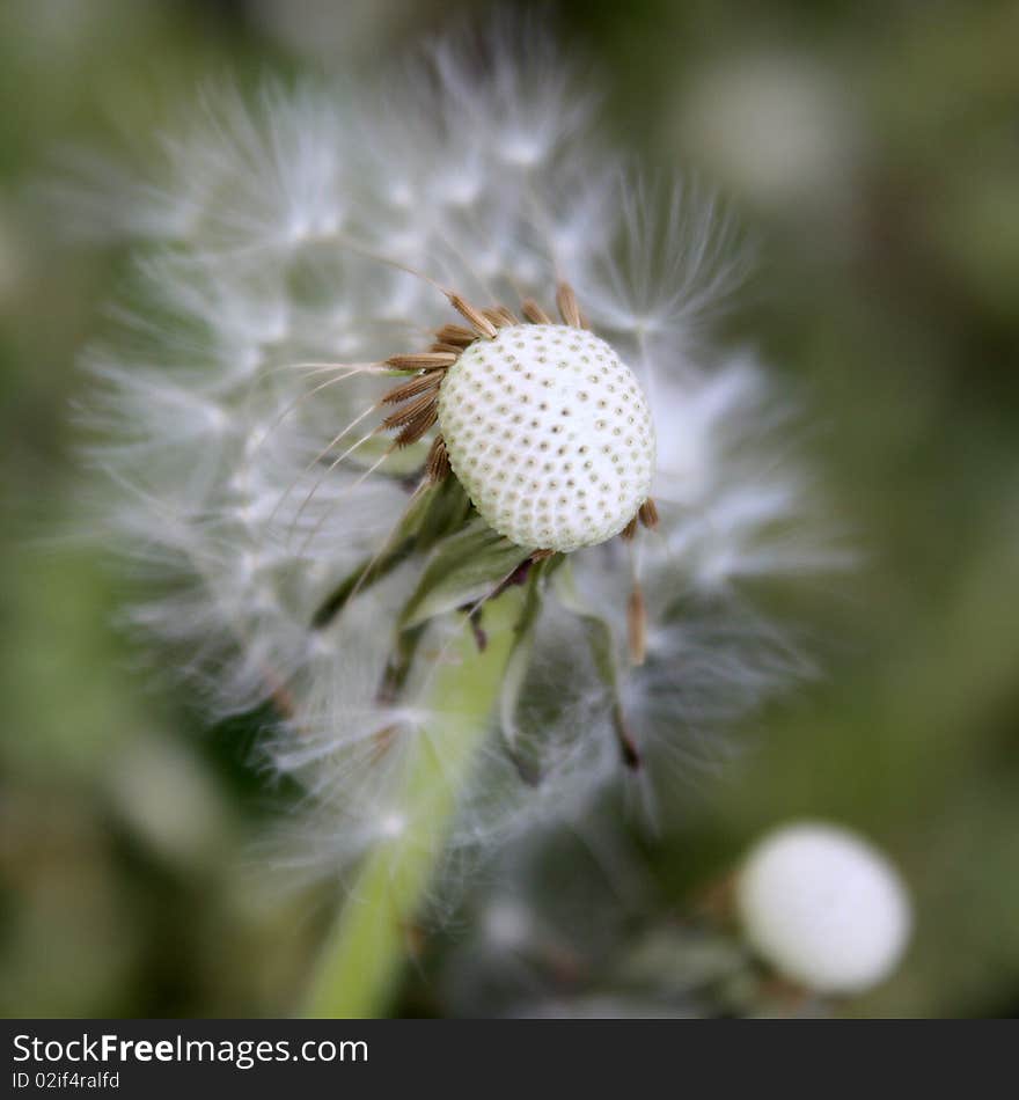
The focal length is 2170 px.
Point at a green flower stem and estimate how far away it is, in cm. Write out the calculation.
Pixel: (429, 829)
Edge pixels: (338, 1017), (512, 589)
Apparent size = sqrt((512 - 338)**2 + (1017 - 589)**2) = 462 px
Actual size ~ 2.2 cm
Depth = focal length * actual size / apparent size = 2170 * 2.2 / 462 = 10.3 cm
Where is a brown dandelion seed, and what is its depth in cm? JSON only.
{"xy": [637, 625], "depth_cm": 10.1}
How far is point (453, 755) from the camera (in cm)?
10.0
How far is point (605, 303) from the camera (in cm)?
10.8
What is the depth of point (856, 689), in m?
0.135
